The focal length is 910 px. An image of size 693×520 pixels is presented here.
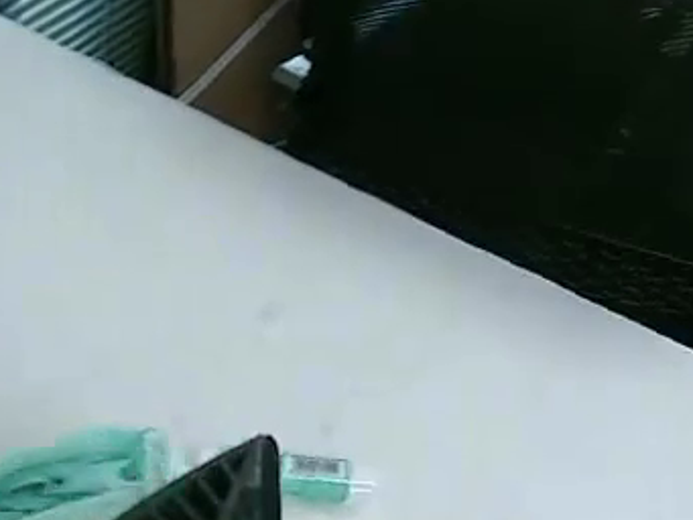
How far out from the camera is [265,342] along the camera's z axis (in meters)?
0.476

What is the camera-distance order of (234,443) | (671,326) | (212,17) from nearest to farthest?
(234,443)
(671,326)
(212,17)

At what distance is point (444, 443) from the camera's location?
1.492 feet

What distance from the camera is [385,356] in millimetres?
486

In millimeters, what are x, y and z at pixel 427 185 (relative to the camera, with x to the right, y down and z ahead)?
(66, -60, 752)

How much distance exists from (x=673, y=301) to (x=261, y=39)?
95.7 centimetres

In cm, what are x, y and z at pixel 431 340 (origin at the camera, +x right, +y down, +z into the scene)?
(4.7, 4.4, 50.1)

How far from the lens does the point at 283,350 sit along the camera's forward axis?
1.558ft

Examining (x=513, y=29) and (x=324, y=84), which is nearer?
(x=513, y=29)

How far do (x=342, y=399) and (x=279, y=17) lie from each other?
3.924 feet

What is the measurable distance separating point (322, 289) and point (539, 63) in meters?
0.225

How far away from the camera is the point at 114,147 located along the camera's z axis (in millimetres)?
556

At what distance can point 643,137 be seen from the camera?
619mm

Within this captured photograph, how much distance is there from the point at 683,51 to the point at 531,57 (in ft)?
0.325

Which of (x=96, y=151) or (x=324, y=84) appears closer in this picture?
(x=96, y=151)

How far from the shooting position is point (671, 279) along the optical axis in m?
0.714

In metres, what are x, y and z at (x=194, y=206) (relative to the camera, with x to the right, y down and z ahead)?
(-0.089, -0.031, 0.535)

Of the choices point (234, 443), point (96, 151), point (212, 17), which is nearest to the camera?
point (234, 443)

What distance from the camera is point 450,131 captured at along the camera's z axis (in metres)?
0.701

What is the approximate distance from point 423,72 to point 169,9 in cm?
64.2

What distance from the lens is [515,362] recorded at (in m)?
0.503

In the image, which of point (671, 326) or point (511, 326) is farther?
point (671, 326)

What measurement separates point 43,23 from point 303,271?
82.1 centimetres
